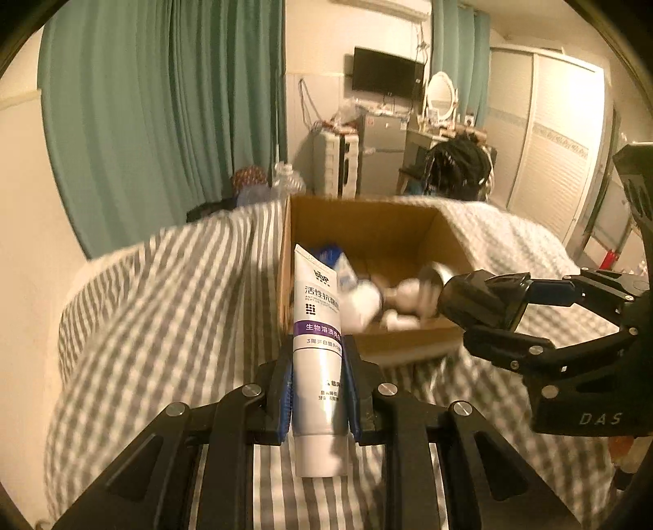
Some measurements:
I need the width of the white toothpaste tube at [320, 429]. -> 2 cm
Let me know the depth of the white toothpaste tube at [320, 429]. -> 8 cm
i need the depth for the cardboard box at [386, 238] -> 37 cm
